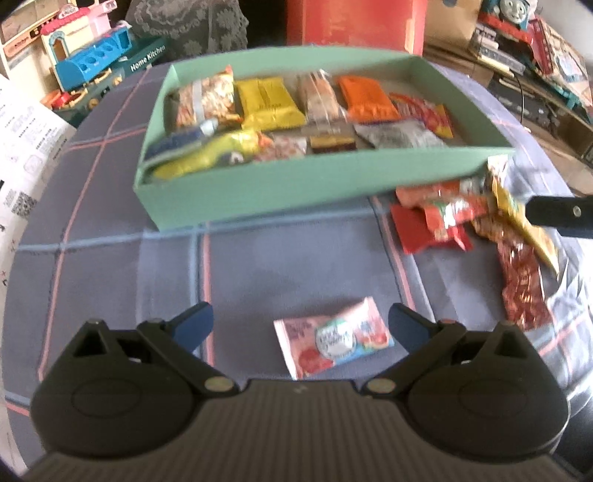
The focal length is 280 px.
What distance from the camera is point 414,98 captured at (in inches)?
13.07

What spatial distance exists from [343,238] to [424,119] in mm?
208

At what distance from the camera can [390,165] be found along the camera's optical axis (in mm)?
220

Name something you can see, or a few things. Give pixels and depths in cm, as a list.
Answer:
- green box [259, 185]: 20.7 cm
- pink packet [334, 337]: 17.2 cm
- blue-grey checked cloth [111, 230]: 22.1 cm

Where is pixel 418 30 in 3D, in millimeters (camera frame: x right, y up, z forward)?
(307, 529, 507)

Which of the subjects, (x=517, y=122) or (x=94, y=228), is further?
(x=517, y=122)

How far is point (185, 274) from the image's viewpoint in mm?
204

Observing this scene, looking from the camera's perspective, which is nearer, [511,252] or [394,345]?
[394,345]

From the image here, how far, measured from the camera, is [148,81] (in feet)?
1.27

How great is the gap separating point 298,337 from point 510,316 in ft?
0.63

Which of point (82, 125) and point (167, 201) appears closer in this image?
point (167, 201)

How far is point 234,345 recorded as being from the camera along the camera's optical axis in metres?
0.18

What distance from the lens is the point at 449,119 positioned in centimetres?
30.8

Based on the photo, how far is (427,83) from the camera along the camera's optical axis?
351mm

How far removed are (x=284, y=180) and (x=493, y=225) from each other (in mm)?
206

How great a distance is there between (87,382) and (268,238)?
7.18 inches

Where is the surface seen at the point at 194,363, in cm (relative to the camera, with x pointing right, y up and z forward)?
(-2.9, -3.5, 6.7)

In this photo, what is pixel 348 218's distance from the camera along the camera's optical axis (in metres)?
0.24
